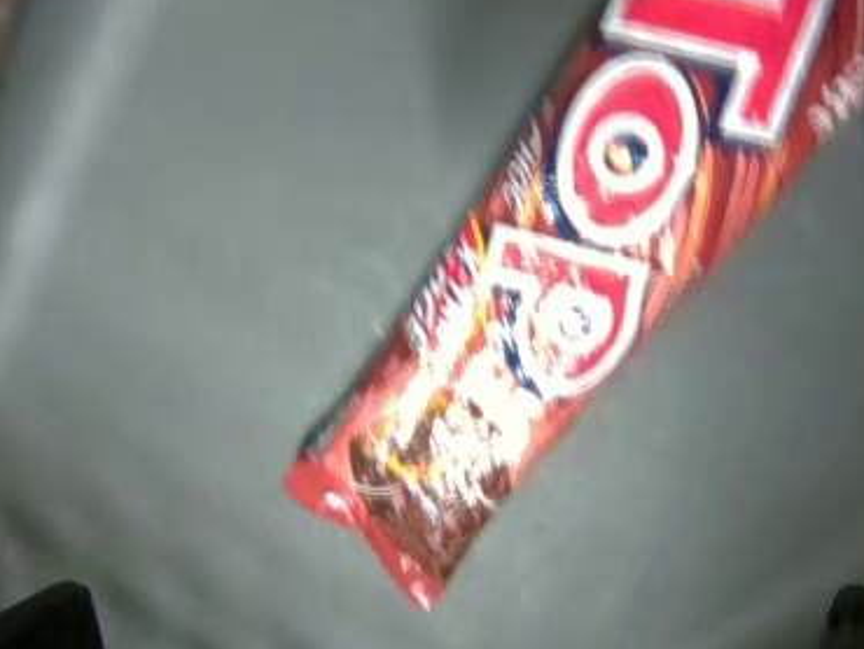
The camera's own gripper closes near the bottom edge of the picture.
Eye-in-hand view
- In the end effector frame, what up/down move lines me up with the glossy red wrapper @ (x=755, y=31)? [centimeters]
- 6.6 centimetres up
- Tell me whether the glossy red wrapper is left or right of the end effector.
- right
